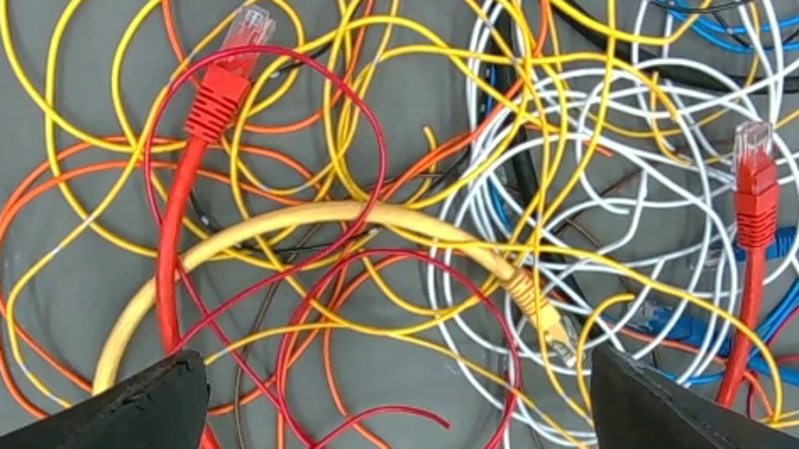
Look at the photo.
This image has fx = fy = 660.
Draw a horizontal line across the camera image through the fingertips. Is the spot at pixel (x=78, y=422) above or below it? In the camera image, the spot at pixel (x=78, y=422) is below the fingertips.
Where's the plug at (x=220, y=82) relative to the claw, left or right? With the gripper as reference, the plug at (x=220, y=82) sits to the left.
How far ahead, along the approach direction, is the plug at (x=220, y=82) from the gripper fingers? To be level with the plug at (x=220, y=82), the gripper must still advance 9.3 centimeters.
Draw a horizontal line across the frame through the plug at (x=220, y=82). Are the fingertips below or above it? The fingertips appear below the plug at (x=220, y=82) in the frame.
